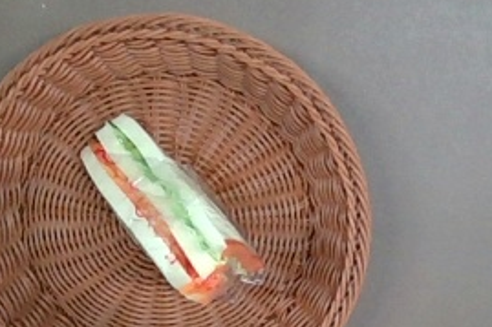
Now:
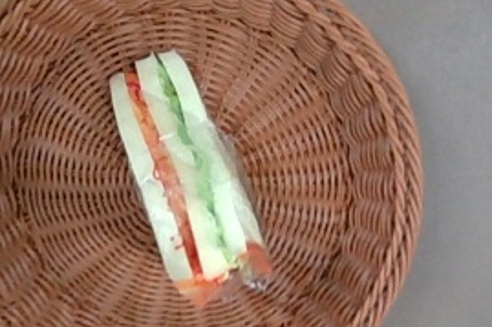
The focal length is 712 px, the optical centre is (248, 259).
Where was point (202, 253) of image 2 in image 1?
[193, 260]
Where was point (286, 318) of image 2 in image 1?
[290, 302]
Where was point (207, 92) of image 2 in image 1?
[161, 137]
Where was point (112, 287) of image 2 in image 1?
[138, 324]
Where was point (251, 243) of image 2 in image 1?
[230, 241]
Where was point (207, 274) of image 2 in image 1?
[202, 275]
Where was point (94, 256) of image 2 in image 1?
[115, 303]
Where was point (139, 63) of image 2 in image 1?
[99, 132]
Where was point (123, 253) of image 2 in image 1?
[137, 292]
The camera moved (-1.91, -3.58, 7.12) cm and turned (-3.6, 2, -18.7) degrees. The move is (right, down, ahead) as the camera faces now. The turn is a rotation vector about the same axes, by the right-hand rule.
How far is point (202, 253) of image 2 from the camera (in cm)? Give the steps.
Match in image 1: (193, 260)
Lens distortion: small
With the camera's turn undone = (193, 260) rotated by (3.6, -2, 18.7) degrees = (178, 194)
Parallax in y = 194 - 253 = -59 px
Pixels from centre = 194 - 259 = -65 px
Depth = (focal length · move down - pixels from centre · move ahead) / parallax = (712 · (-3.58) - (-65) · 7.12) / (-59) = (-2548.96 - (-462.8)) / (-59) = -2086.16 / (-59) = 35.4 cm
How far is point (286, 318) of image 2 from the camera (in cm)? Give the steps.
Match in image 1: (290, 302)
Lens distortion: small
With the camera's turn undone = (290, 302) rotated by (3.6, -2, 18.7) degrees = (257, 265)
Parallax in y = 265 - 318 = -53 px
Pixels from centre = 265 - 259 = 6 px
Depth = (focal length · move down - pixels from centre · move ahead) / parallax = (712 · (-3.58) - 6 · 7.12) / (-53) = (-2548.96 - 42.72) / (-53) = -2591.68 / (-53) = 48.9 cm
